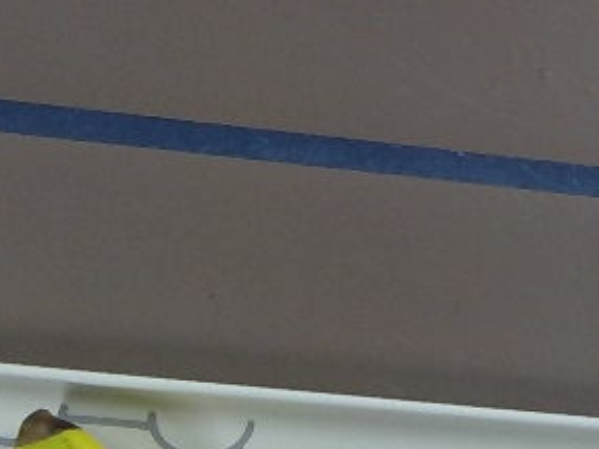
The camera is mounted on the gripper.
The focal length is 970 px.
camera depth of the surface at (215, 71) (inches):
11.9
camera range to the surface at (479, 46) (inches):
12.0
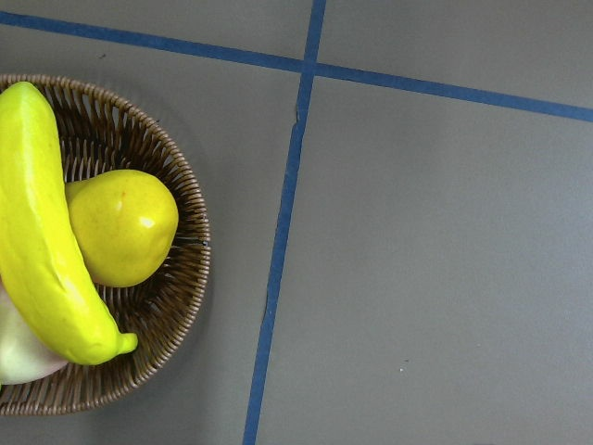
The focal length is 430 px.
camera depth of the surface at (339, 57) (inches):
13.3
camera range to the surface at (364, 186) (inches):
13.4
